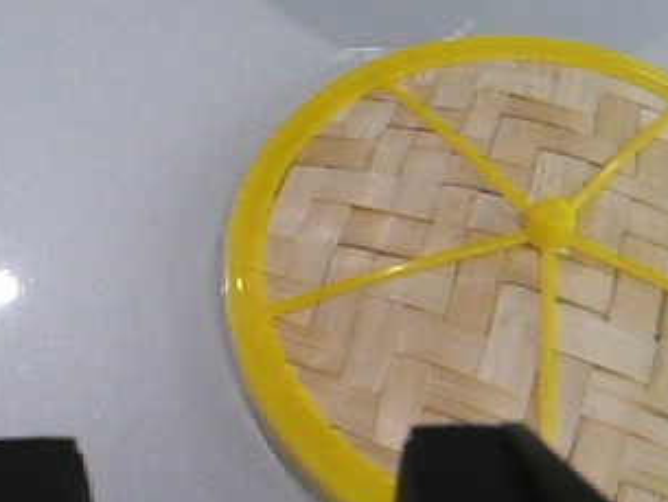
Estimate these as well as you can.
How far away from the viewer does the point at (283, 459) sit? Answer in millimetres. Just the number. 371
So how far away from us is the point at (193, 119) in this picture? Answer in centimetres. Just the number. 44.5
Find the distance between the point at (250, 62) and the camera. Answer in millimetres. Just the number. 463
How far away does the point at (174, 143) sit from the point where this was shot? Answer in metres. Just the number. 0.438
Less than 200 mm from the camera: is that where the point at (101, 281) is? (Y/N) N
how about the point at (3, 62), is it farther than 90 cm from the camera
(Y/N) N
